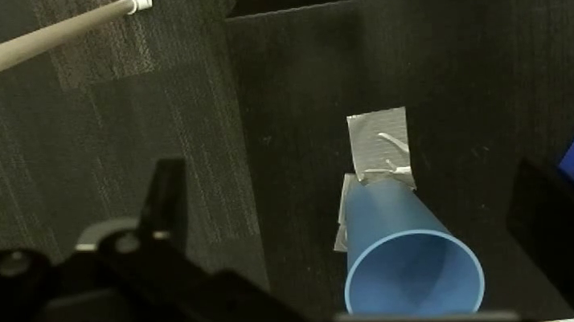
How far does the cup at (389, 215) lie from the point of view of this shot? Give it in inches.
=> 17.6
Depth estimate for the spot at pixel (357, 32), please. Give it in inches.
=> 19.2
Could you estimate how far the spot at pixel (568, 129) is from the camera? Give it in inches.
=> 20.2
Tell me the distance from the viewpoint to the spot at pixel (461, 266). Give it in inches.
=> 16.7
